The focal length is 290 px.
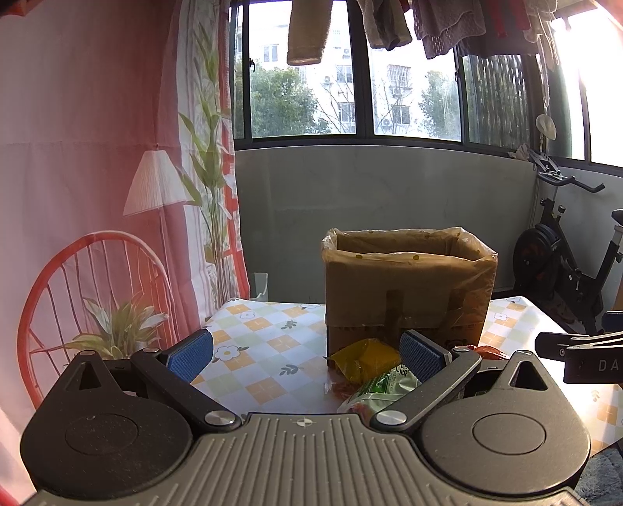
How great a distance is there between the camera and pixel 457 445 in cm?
4.7

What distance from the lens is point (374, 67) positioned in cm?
153.0

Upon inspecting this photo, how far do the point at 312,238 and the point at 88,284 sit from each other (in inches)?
57.62

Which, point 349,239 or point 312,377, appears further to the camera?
point 349,239

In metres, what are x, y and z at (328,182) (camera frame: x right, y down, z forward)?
(0.137, -0.480, 1.645)

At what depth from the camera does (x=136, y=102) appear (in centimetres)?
41.9

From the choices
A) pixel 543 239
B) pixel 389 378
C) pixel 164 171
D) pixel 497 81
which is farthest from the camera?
pixel 497 81

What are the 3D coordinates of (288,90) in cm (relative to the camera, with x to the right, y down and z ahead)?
(-9.9, -108.6, 158.1)

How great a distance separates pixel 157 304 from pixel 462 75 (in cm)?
221.9

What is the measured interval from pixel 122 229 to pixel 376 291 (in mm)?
440

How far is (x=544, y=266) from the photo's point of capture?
1.379 m

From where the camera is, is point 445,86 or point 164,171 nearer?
point 164,171

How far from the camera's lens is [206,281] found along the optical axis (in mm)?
778

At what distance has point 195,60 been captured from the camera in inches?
23.82

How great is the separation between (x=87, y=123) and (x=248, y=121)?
1.464 metres

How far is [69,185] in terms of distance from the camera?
299 mm

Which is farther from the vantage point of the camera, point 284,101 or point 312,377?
point 284,101

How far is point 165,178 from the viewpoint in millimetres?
553

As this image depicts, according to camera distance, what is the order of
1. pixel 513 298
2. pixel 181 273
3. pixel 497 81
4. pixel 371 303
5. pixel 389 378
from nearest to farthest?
pixel 389 378, pixel 371 303, pixel 181 273, pixel 513 298, pixel 497 81

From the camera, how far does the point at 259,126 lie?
165.1cm

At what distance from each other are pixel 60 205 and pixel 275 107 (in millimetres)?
1609

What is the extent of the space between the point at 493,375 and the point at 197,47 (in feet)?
2.957

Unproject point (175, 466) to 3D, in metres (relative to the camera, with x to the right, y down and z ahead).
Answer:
(-0.025, 0.039, 0.043)
